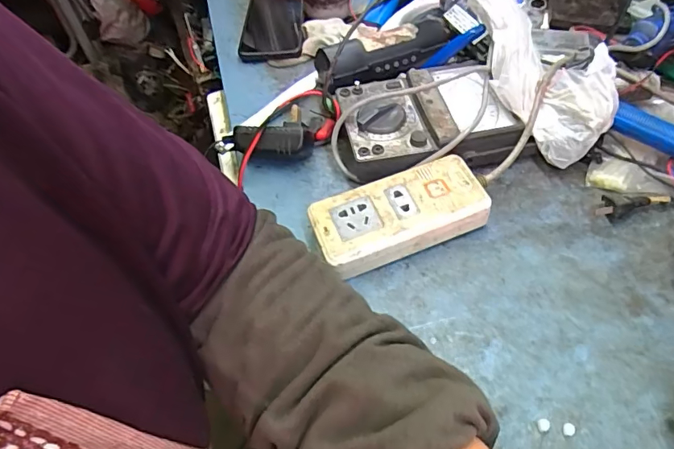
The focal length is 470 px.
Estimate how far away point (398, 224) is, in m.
0.396
